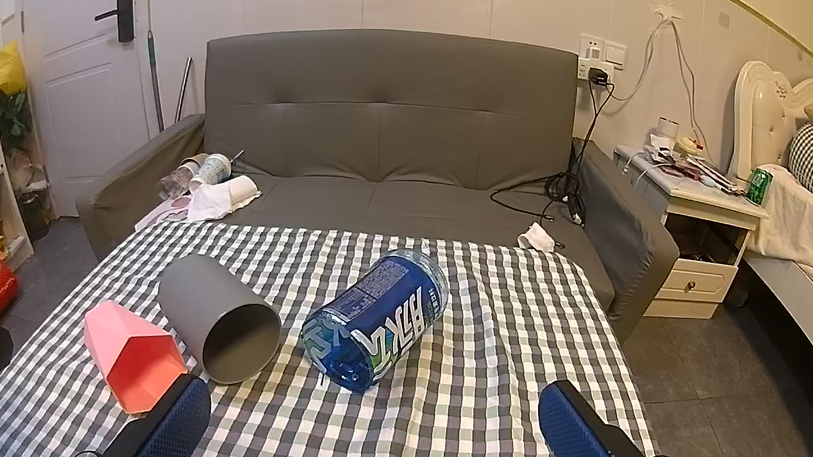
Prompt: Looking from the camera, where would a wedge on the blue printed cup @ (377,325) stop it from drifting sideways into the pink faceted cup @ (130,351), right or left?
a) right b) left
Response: b

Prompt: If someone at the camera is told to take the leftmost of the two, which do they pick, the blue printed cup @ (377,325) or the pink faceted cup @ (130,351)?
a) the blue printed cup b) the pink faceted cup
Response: b

